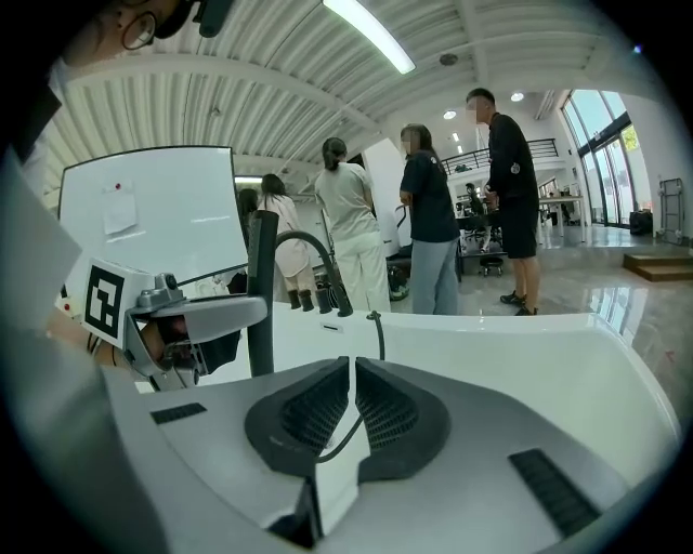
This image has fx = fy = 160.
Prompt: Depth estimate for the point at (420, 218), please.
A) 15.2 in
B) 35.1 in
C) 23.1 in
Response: B

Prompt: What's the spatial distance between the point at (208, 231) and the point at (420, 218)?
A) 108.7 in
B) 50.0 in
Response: B

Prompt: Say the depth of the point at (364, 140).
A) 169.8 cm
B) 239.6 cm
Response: B

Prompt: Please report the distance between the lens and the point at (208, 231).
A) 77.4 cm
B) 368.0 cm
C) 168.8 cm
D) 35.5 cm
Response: A

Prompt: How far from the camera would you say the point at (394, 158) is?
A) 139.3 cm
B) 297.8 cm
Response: B

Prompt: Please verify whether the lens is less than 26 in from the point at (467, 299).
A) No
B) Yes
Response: A

